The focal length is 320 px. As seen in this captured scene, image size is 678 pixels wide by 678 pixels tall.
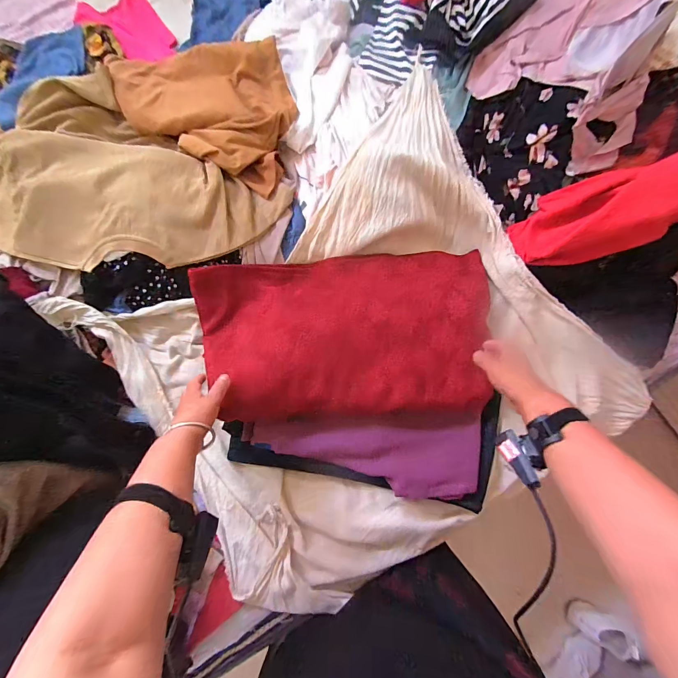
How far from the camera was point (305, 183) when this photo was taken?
0.650 m

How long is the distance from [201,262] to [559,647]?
5.114 feet

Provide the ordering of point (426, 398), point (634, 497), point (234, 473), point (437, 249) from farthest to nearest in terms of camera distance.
1. point (437, 249)
2. point (234, 473)
3. point (426, 398)
4. point (634, 497)

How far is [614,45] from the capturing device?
586mm

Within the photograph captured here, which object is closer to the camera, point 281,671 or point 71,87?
point 281,671

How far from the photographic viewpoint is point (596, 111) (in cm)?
56.2

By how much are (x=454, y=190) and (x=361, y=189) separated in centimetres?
18.1

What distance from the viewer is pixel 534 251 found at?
1.897ft

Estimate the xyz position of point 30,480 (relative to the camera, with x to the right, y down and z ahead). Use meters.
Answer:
(-0.490, 0.225, 0.504)

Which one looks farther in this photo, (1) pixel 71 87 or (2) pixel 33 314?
(1) pixel 71 87

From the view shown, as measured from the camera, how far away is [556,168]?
60.3 cm

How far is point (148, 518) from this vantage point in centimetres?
32.2

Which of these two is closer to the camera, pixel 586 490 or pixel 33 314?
pixel 586 490

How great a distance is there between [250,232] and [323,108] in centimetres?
30.5

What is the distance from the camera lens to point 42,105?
2.200 feet

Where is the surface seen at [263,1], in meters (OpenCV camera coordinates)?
(-0.184, -0.826, 0.777)

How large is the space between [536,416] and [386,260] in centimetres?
40.7

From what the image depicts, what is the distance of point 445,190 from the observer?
62.3 cm

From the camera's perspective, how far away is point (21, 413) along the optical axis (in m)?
0.521

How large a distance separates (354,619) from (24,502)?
59.6 cm

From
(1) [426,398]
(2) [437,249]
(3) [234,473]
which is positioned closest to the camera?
(1) [426,398]

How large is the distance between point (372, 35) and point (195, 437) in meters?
0.876

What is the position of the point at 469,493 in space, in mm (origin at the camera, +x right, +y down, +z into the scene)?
(231, 274, 562)
